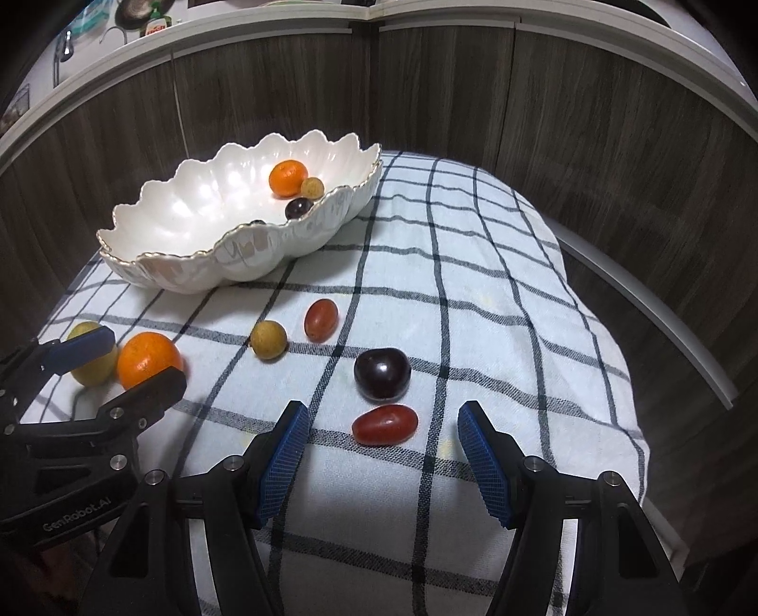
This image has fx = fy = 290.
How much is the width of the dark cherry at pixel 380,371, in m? 0.028
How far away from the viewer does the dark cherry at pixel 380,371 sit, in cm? 13.7
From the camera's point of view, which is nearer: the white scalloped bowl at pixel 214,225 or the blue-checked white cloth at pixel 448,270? blue-checked white cloth
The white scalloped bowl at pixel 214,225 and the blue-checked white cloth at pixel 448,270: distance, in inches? 9.8
